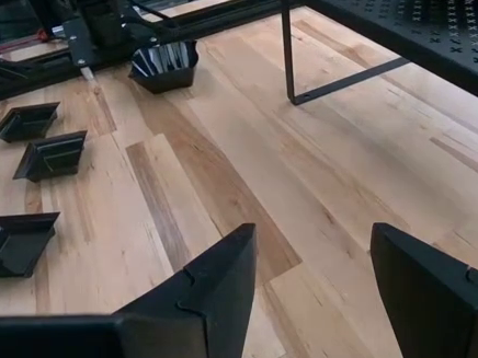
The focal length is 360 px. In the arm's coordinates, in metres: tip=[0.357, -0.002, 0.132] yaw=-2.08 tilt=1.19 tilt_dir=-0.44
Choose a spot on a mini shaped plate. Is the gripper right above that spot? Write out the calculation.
Mini shaped plate: at (1, 256)
Where the gripper would land: below the picture
Gap right in the picture ≈ -0.270 m
Gap up in the picture ≈ 0.101 m
Picture right, in the arm's axes = (cos(yaw), sin(yaw)) = (cos(-2.08), sin(-2.08)) = (-0.487, -0.873)
Picture up, in the arm's axes = (-sin(yaw), cos(yaw)) = (0.873, -0.487)
Move = gap right * picture right + gap up * picture up = -0.270 * (-0.487, -0.873) + 0.101 * (0.873, -0.487) = (0.220, 0.187) m
Target = tip + move = (0.357, -0.002) + (0.220, 0.187) = (0.577, 0.185) m
Distance to move = sqrt(0.220^2 + 0.187^2) = 0.289 m
Lined up (within 0.02 m)? 0.289 >= 0.02, so no
